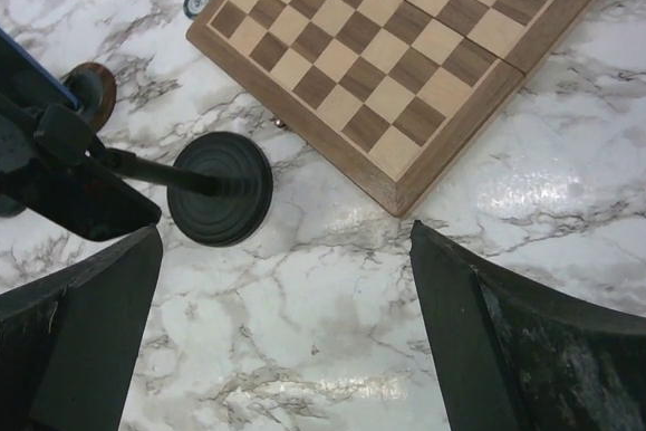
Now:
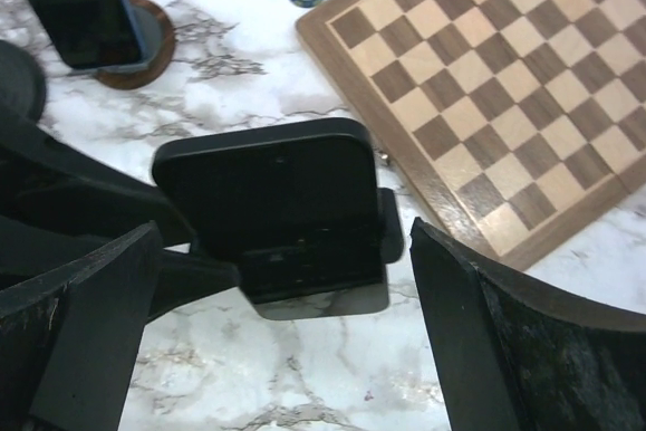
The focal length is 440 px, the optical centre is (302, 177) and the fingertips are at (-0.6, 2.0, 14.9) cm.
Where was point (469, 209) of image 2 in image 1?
[358, 145]
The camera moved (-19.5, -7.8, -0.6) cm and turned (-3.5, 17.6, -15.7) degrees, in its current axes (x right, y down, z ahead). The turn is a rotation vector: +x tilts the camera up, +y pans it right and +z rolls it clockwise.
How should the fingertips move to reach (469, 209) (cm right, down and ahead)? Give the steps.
In image 1: (358, 145)
Lens distortion: small
Without the rotation = (358, 145) rotated by (3.5, -17.6, 15.7) degrees = (234, 116)
Parallax in x = 234 - 469 = -235 px
Pixels from centre = 234 - 302 = -68 px
Depth = (focal length * move right - pixels from centre * move ahead) / parallax = (440 * (-19.5) - (-68) * (-0.6)) / (-235) = (-8580 - 40.8) / (-235) = -8620.8 / (-235) = 36.7 cm
Right of the camera = (x - centre x) * depth / focal length = (469 - 302) * 36.7 / 440 = 13.9 cm
Down from the camera = (y - centre y) * depth / focal length = (209 - 177) * 36.7 / 440 = 2.7 cm
From the fingertips = (right, down, depth) - fingertips = (13.9, 2.7, 36.7) - (-0.6, 2.0, 14.9) = (14.5, 0.7, 21.8) cm
Between the fingers? no
